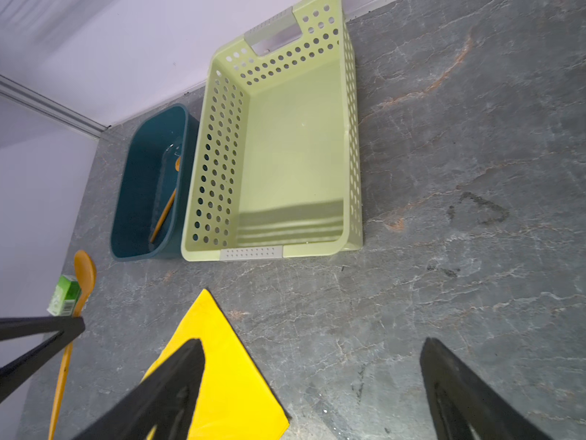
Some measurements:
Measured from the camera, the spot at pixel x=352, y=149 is 26.3 centimetres away.
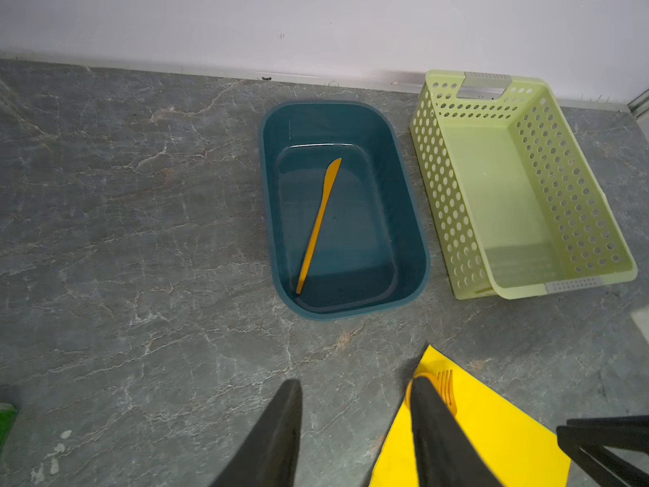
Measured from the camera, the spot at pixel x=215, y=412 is 27.9 centimetres away.
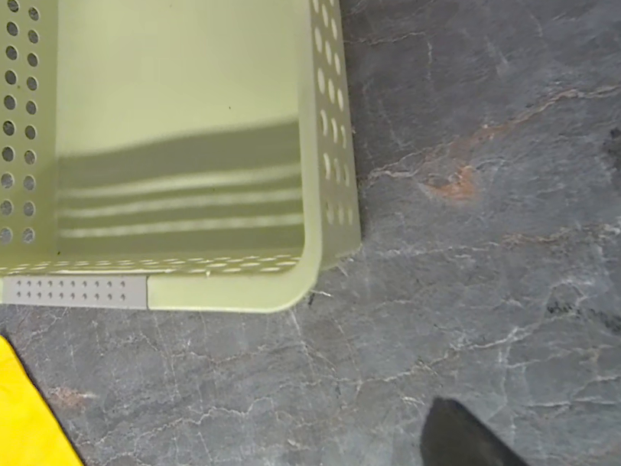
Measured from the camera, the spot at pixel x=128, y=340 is 28.6 centimetres away.
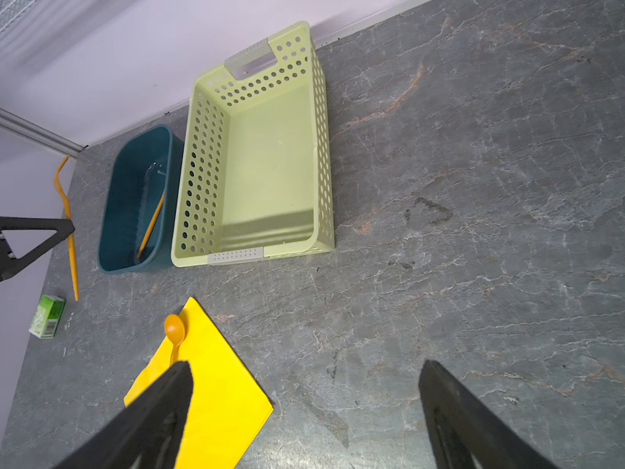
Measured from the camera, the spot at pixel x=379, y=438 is 27.8 centimetres away.
